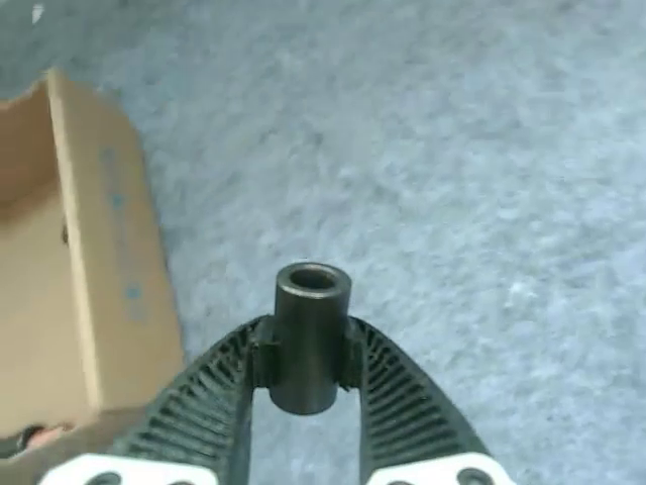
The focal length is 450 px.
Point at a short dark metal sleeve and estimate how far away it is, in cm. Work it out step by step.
Location: (313, 290)
Edge pixels: (301, 414), (315, 262)
Size in the image = sqrt((315 - 301)^2 + (414 - 262)^2) = 153 px
Real size ≈ 3.9 cm
Depth = focal length * real size / size in the image = 450 * 3.9 / 153 = 11.5 cm
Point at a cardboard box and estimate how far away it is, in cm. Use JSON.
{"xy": [91, 346], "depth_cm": 16.0}
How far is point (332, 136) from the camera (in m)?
0.208
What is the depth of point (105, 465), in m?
0.071
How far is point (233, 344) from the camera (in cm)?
11.0
